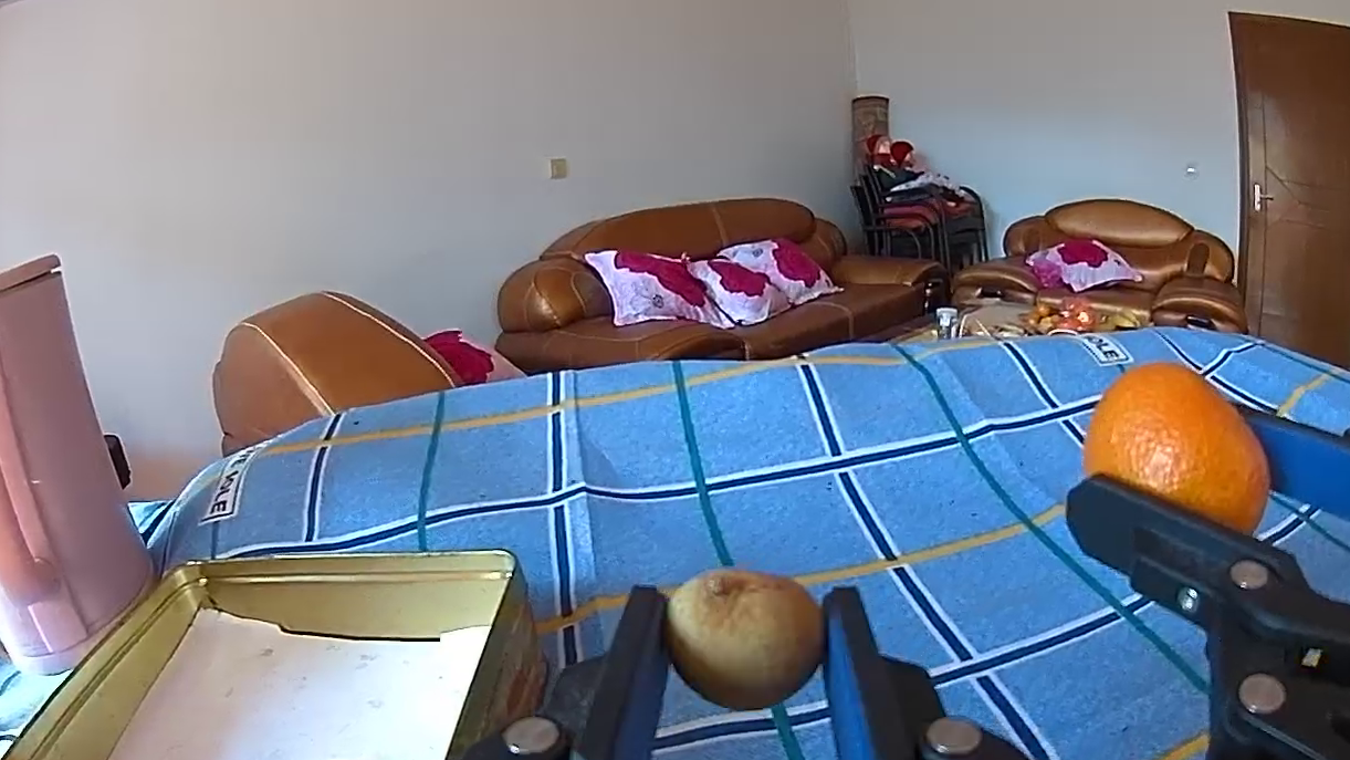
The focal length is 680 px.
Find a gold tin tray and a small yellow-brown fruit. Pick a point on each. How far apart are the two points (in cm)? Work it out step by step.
Gold tin tray: pixel (366, 579), depth ~ 25.5 cm
Small yellow-brown fruit: pixel (747, 639), depth ~ 10.4 cm
Offset in the image plane ~ 16.6 cm
Depth offset = 25.5 - 10.4 = 15.1 cm
Straight-line distance = sqrt(offset in the image plane**2 + depth offset**2) = sqrt(16.6**2 + 15.1**2) = 22.4 cm
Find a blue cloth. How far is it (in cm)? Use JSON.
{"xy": [764, 479], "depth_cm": 36.7}
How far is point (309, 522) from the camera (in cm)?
33.4
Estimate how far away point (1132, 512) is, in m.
0.116
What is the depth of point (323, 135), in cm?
192.2
